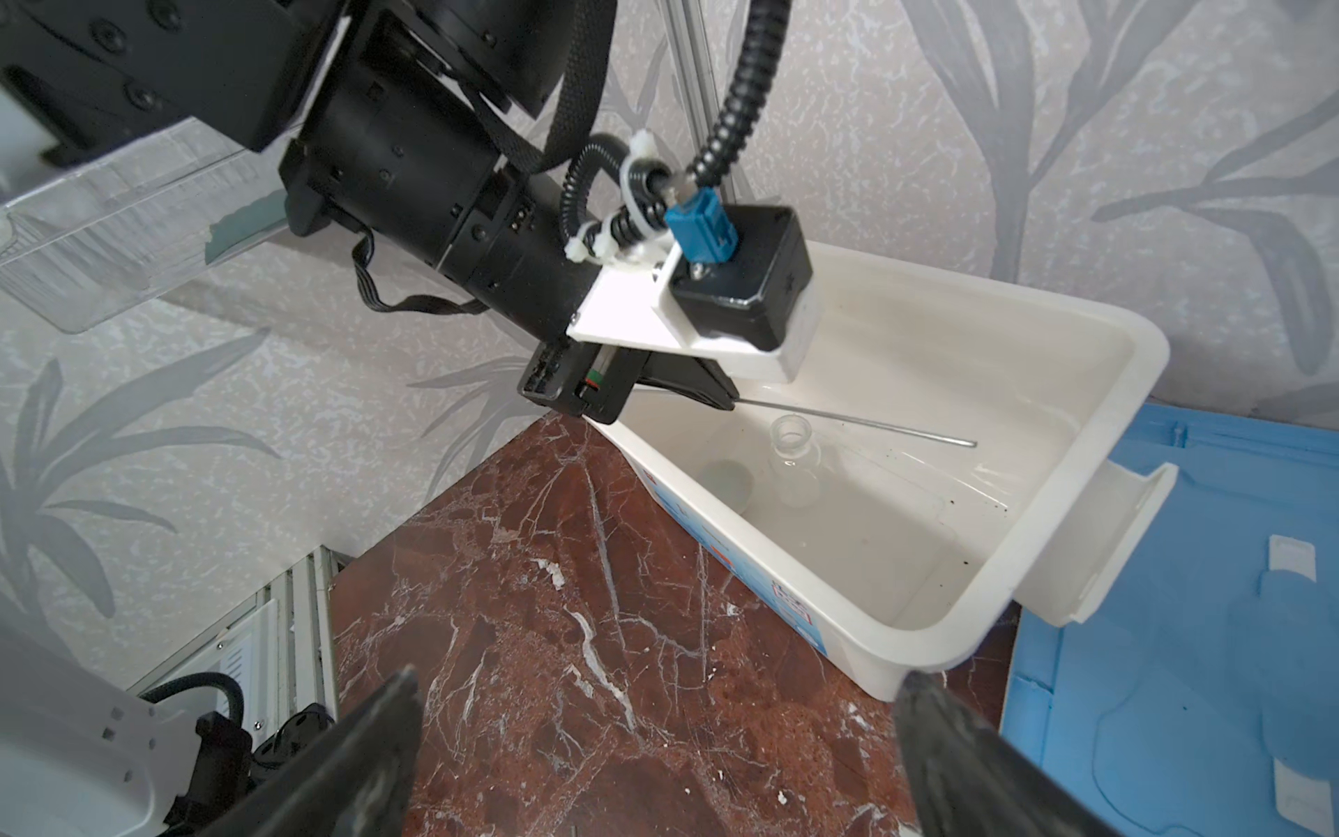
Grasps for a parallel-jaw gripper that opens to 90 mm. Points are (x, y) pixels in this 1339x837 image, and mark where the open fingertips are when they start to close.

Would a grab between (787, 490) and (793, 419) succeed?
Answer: Yes

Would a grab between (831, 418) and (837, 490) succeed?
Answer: No

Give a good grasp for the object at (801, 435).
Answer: [[757, 457], [840, 455]]

